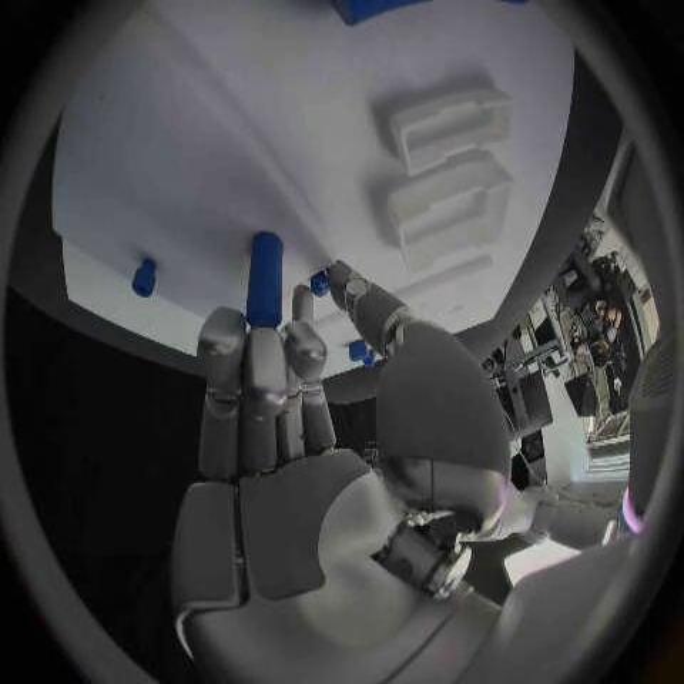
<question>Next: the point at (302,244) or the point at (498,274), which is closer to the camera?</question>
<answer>The point at (302,244), I think.</answer>
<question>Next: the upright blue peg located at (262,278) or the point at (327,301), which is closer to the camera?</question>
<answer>The upright blue peg located at (262,278), I think.</answer>
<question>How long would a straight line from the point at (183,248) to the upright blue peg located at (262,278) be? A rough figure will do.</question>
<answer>About 6 centimetres, straight-line.</answer>
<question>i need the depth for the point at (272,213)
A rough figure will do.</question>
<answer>8 centimetres.</answer>
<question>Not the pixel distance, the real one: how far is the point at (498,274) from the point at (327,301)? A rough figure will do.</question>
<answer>Estimated: 18 centimetres.</answer>
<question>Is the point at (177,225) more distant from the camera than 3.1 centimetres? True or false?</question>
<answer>true</answer>
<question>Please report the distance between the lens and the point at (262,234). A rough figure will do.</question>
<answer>9 centimetres from the camera.</answer>
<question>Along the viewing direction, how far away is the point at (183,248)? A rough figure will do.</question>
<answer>Around 8 centimetres.</answer>
